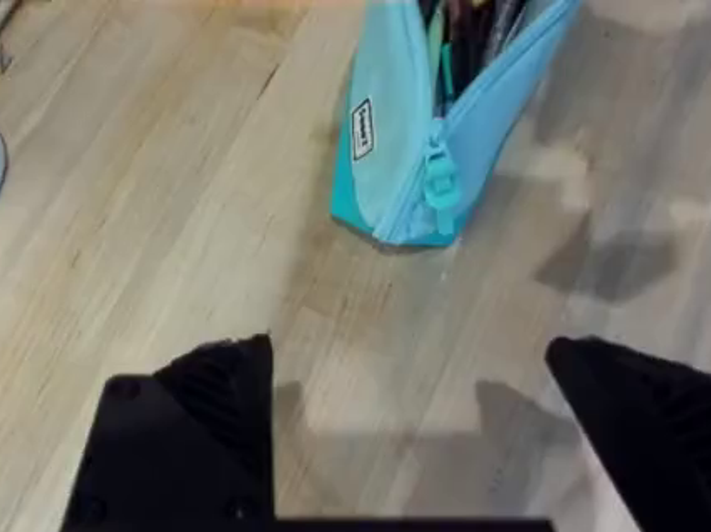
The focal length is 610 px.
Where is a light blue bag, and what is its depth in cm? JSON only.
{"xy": [418, 157], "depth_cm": 29.4}
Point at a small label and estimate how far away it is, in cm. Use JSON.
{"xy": [363, 114], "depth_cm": 34.3}
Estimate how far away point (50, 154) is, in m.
0.42
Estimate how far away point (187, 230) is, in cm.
38.9
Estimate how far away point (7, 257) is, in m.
0.40
